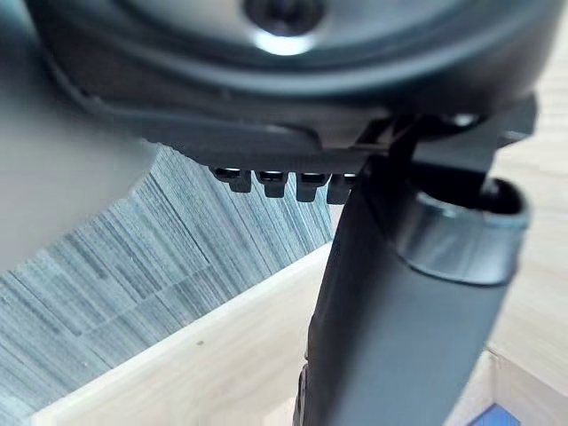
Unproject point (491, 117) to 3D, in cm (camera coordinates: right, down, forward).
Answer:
(3.4, -1.9, 4.6)

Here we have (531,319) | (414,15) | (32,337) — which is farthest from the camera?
(32,337)

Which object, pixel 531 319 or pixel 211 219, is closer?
pixel 531 319

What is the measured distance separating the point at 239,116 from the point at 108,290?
0.689 meters

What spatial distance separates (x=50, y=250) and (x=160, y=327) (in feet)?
0.929

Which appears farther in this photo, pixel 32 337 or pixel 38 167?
pixel 32 337

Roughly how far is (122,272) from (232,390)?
1.351 feet

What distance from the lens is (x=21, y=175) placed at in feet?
0.258

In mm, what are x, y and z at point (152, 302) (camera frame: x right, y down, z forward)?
(-339, 182, 624)

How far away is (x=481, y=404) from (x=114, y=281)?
70.3 centimetres

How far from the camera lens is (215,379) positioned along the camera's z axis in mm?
666

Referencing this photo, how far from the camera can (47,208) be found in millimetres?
95

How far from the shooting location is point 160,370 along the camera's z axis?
1.996 ft

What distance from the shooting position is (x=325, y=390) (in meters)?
0.056

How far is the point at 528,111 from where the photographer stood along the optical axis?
0.047 meters

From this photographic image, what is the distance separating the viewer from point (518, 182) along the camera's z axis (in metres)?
0.256

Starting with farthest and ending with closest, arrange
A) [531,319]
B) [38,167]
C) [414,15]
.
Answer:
1. [531,319]
2. [38,167]
3. [414,15]

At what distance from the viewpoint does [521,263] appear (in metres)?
0.276

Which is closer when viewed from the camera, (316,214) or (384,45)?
(384,45)

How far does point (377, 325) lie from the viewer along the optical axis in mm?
46

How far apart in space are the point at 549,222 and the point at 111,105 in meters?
0.331

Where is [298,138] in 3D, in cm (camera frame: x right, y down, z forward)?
(0.1, -1.8, 5.5)

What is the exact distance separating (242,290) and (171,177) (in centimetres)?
33.1
